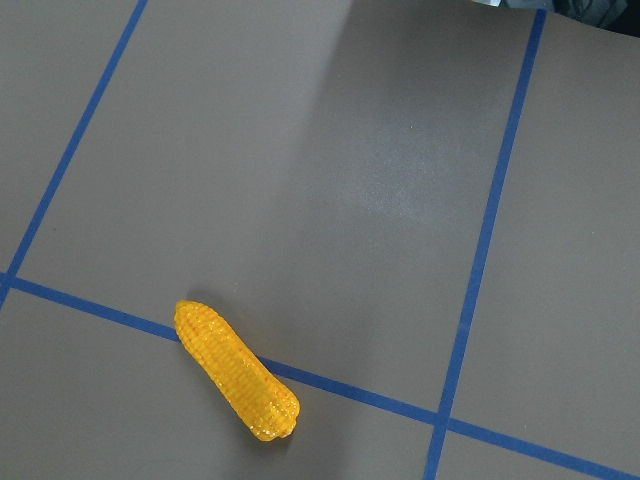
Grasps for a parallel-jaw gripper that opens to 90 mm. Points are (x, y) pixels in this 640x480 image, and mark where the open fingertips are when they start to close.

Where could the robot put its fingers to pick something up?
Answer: [[209, 391], [261, 339]]

